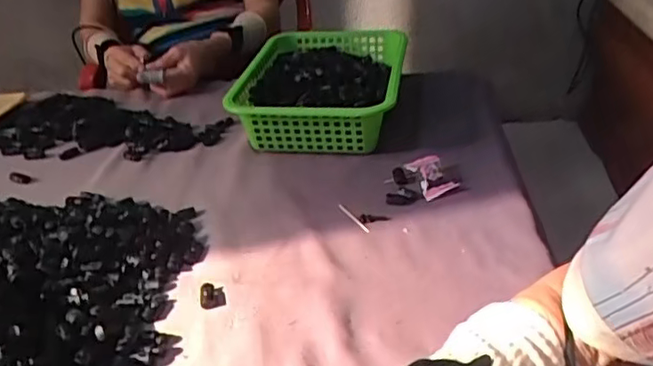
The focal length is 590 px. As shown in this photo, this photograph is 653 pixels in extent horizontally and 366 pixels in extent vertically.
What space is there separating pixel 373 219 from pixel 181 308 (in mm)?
223

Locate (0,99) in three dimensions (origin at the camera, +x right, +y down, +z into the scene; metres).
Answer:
(-0.525, -0.134, 0.949)

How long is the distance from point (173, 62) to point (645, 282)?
798 millimetres

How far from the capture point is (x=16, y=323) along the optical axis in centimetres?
45.8

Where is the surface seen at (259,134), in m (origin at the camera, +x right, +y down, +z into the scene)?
(-0.087, -0.063, 0.760)

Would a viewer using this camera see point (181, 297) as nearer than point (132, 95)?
Yes

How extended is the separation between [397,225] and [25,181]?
1.600 feet

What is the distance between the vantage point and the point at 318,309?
529mm

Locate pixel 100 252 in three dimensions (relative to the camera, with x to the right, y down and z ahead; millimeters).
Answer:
(-223, 69, 581)

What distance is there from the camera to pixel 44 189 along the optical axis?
771mm

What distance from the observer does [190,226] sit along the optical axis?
0.66m

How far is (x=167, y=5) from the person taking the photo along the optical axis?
1108mm

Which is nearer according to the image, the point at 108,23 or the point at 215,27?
the point at 215,27

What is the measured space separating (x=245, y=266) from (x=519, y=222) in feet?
0.94

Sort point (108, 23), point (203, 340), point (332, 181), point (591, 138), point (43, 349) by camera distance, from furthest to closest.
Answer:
1. point (591, 138)
2. point (108, 23)
3. point (332, 181)
4. point (203, 340)
5. point (43, 349)

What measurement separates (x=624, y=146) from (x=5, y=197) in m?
1.46

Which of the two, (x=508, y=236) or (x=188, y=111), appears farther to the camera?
(x=188, y=111)

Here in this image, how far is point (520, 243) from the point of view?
0.59m

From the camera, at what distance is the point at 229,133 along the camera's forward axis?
841mm

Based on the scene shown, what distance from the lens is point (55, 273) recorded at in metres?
0.54

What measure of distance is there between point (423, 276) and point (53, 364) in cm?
32.7

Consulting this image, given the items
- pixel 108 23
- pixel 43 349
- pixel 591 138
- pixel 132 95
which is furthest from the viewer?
pixel 591 138

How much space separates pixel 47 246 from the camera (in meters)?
0.58
